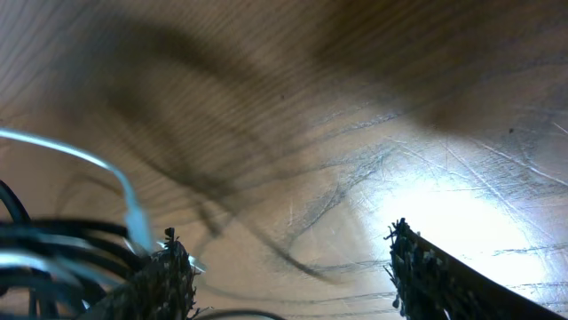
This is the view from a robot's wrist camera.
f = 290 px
camera range to the surface at (545, 75): 4 inches
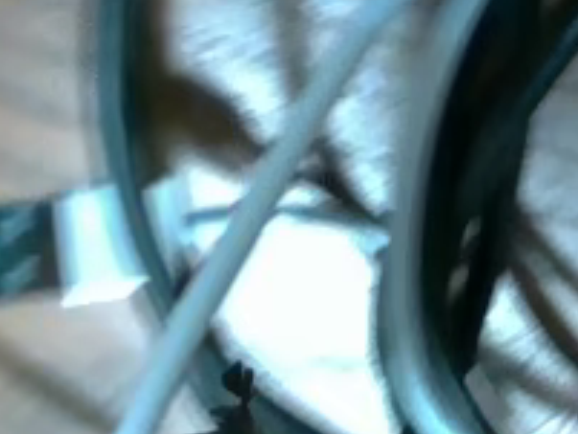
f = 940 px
camera range to the surface at (104, 340): 6 inches
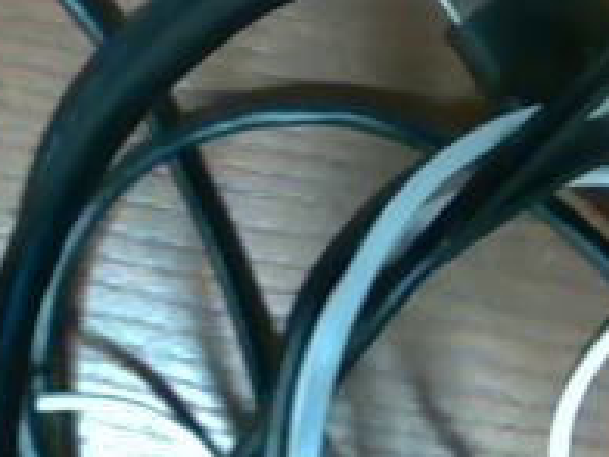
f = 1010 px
camera range to the surface at (79, 284): 7 inches
